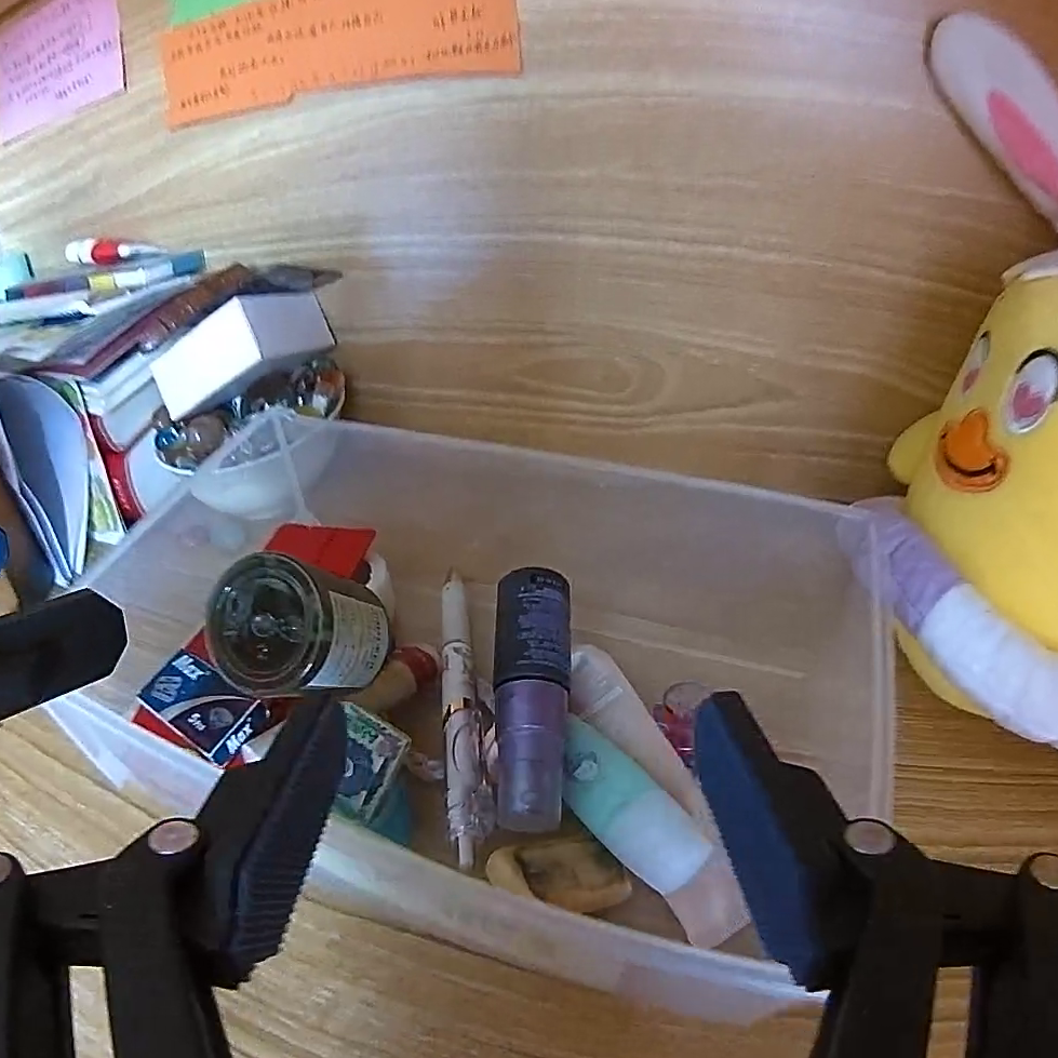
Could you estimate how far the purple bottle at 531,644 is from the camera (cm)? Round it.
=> 21
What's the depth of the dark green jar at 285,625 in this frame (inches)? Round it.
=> 7
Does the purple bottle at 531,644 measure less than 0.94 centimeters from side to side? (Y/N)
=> N
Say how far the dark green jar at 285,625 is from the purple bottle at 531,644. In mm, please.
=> 80
